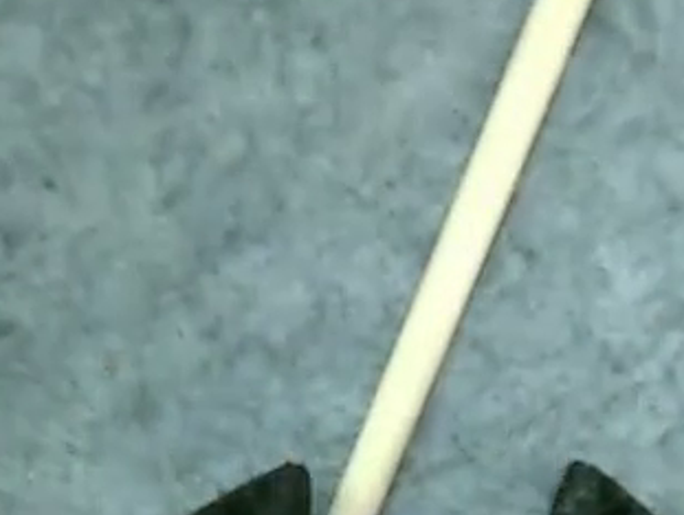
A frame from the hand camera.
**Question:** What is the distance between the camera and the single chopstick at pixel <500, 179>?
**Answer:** 121 mm.

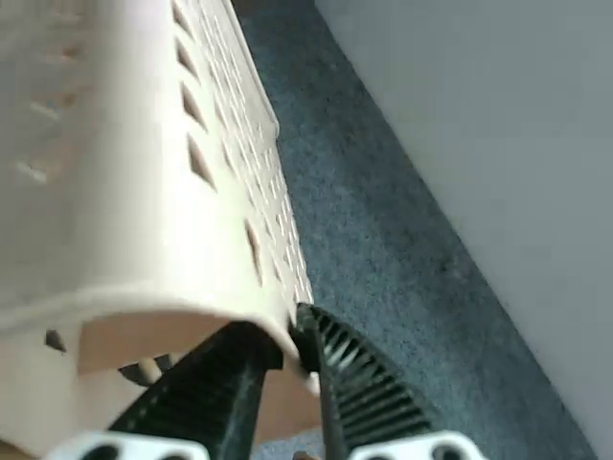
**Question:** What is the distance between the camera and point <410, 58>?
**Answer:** 400 mm.

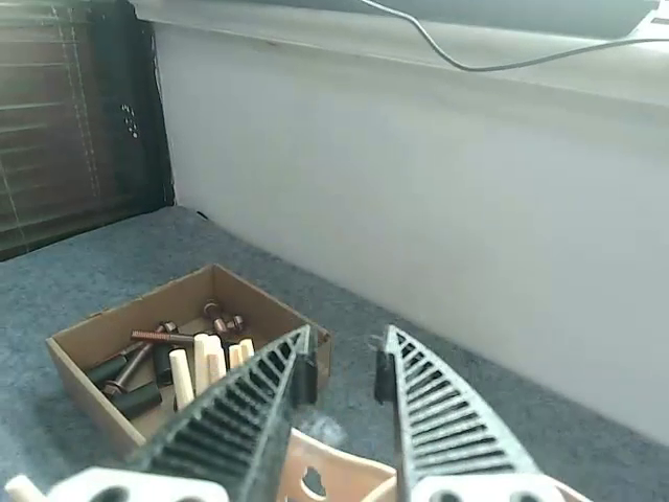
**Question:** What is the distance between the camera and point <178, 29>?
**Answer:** 523 mm.

